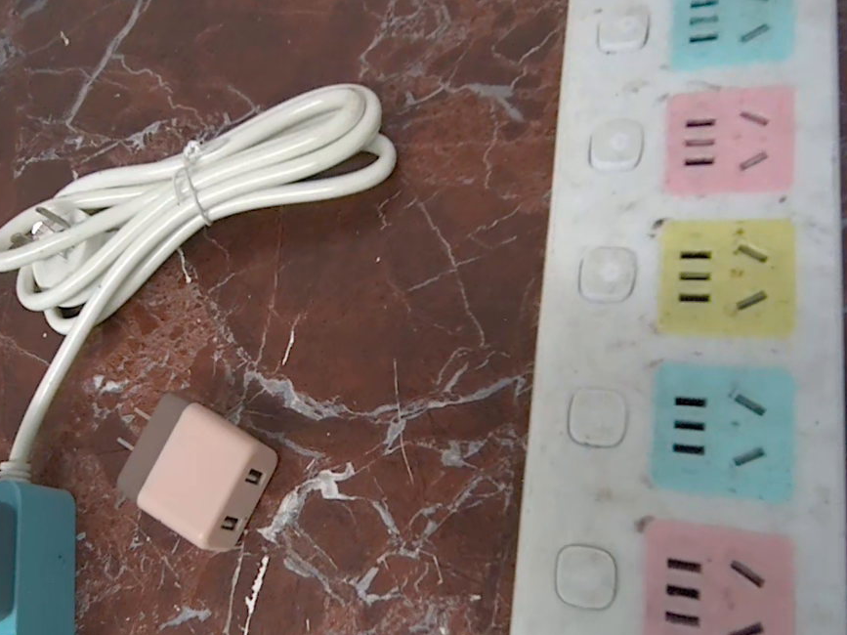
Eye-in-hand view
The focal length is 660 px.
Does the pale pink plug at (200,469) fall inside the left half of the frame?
Yes.

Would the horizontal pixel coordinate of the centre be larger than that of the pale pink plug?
Yes.

